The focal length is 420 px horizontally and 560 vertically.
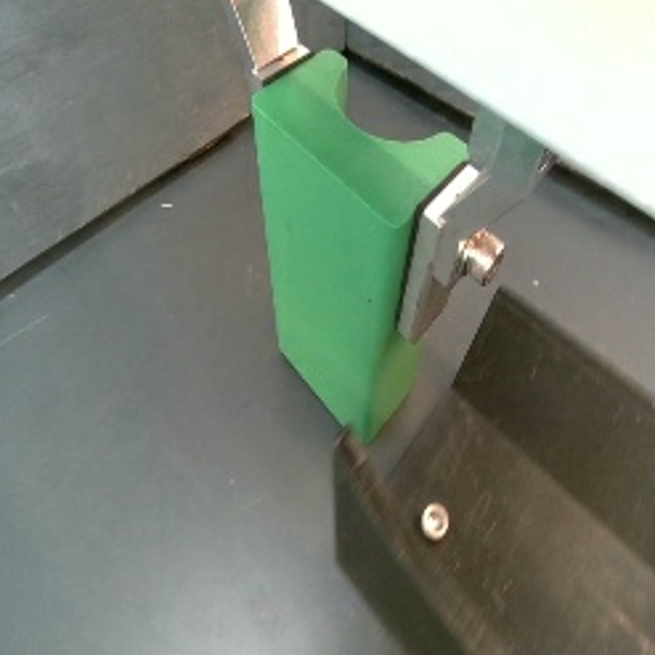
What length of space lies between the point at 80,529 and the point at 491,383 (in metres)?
0.179

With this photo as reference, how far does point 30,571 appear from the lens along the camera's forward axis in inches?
6.38

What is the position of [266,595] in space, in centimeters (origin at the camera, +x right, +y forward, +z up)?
(-2.3, 15.6, -7.6)

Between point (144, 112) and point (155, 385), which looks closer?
point (155, 385)

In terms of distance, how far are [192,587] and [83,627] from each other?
0.133ft

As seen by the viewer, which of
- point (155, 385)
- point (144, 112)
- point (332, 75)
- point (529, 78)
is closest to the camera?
point (529, 78)

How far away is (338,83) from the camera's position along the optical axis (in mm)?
148

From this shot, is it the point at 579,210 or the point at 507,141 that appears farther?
the point at 579,210

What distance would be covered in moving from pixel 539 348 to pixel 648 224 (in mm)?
140

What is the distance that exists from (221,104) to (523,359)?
0.770 feet

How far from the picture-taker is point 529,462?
6.74 inches

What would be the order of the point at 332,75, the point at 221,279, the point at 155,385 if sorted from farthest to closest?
1. the point at 221,279
2. the point at 155,385
3. the point at 332,75

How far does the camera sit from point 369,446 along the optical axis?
184 mm

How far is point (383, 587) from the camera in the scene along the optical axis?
4.97 inches

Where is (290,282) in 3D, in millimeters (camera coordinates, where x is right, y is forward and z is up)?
(-16, 175, 14)

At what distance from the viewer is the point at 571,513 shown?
161 millimetres

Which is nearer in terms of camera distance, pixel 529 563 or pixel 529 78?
pixel 529 78

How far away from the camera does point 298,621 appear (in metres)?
0.152

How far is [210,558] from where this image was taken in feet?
0.536

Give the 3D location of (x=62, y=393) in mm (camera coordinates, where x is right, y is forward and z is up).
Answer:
(-131, 201, -25)

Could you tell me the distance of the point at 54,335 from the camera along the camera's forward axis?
0.219m

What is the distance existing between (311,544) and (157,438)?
0.262 ft
